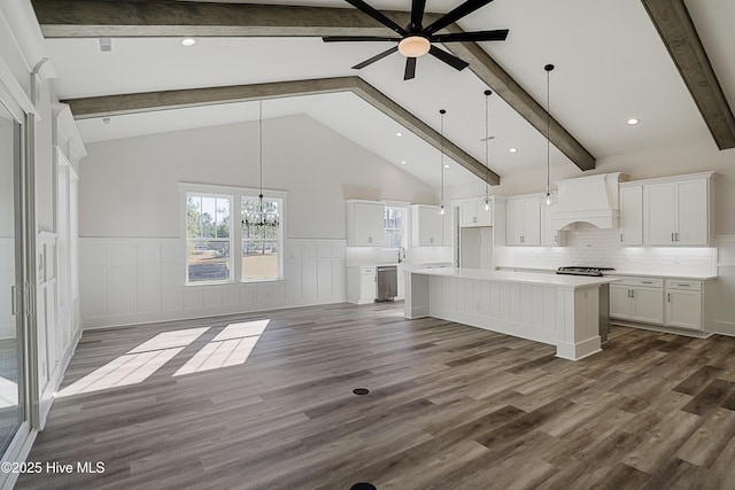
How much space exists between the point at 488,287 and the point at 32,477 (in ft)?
17.3

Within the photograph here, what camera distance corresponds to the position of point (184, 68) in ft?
14.3

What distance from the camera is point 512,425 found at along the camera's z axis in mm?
2861

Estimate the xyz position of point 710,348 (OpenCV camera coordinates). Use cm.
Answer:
(437, 132, 494)

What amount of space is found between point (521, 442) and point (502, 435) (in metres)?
0.14

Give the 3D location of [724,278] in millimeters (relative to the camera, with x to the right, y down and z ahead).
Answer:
(5146, 481, 5594)

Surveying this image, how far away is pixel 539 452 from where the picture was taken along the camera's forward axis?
250 cm

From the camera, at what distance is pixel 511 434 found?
2727 mm

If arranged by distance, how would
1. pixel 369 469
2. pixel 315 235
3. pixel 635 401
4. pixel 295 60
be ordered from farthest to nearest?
pixel 315 235, pixel 295 60, pixel 635 401, pixel 369 469

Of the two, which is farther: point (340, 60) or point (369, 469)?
point (340, 60)

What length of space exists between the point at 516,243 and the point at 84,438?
7.71 m

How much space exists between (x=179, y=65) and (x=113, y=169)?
114 inches

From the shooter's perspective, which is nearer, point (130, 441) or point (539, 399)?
point (130, 441)

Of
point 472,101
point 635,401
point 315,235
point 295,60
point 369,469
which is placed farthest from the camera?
point 315,235

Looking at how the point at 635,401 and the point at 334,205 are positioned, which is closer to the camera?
the point at 635,401

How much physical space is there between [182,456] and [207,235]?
5284mm

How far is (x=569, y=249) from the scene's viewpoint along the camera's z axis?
299 inches

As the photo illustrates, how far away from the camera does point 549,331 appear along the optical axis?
5.03 meters

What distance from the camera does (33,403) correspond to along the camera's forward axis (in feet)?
8.93

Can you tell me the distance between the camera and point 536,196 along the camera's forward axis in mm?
7895

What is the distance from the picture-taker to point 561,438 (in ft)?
8.73

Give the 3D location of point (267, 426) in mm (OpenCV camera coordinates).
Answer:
(-752, 1359, 2902)

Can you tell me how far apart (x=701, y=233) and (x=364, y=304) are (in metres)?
5.82
